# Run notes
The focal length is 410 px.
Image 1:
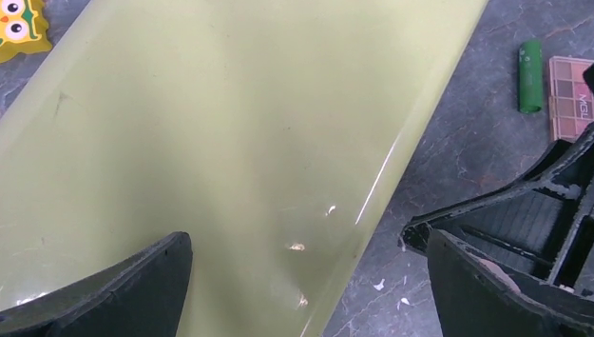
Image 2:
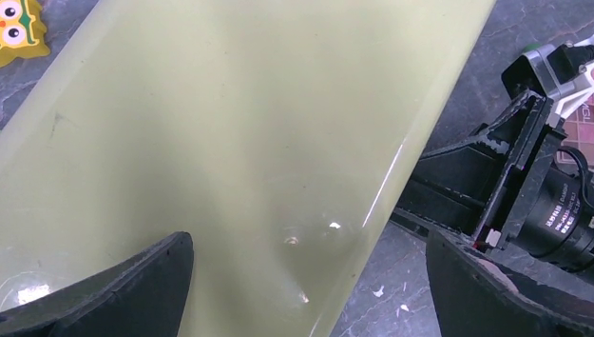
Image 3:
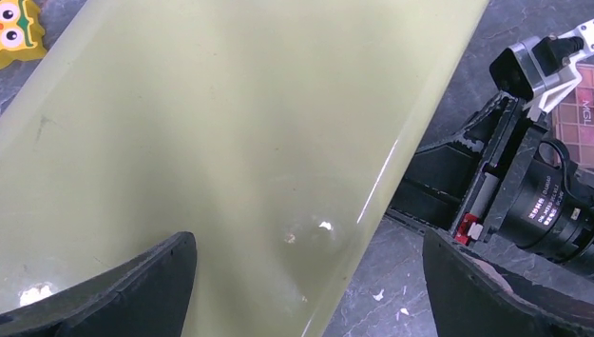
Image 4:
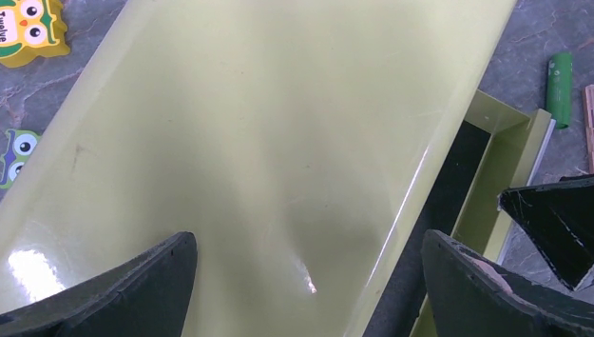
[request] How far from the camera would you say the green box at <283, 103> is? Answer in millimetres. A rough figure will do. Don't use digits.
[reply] One hundred sixty-four millimetres.
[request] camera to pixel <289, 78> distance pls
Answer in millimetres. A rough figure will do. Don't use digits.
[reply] One hundred sixty-six millimetres.
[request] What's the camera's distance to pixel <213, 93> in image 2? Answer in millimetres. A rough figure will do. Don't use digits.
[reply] One hundred sixty-three millimetres.
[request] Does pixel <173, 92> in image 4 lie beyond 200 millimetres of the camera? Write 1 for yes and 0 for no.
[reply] 0
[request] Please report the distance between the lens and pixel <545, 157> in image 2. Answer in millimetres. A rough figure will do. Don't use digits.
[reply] Two hundred twenty-nine millimetres.
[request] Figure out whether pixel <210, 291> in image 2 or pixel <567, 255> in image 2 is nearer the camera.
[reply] Pixel <210, 291> in image 2.
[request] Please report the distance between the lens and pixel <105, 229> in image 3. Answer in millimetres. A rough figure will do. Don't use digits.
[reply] One hundred forty-six millimetres.
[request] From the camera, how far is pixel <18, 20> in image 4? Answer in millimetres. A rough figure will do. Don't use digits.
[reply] Three hundred fifty millimetres.
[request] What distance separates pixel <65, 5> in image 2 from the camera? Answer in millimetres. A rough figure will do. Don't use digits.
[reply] Three hundred seventy-six millimetres.
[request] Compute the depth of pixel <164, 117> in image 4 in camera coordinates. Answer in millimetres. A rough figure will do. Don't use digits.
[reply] One hundred fifty-six millimetres.
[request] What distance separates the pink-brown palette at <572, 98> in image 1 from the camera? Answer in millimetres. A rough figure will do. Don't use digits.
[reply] Three hundred eighty-four millimetres.
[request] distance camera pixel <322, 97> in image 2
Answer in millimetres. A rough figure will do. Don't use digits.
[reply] One hundred seventy-three millimetres.
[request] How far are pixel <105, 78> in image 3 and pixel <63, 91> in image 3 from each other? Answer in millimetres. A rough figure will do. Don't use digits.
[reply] Fifteen millimetres.
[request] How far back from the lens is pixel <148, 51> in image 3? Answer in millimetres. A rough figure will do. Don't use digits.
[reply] One hundred fifty-nine millimetres.
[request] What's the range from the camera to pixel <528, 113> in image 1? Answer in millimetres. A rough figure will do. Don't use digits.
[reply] Three hundred eighty-four millimetres.
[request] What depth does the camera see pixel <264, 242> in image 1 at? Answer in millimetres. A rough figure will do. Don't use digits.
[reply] One hundred fifty-nine millimetres.
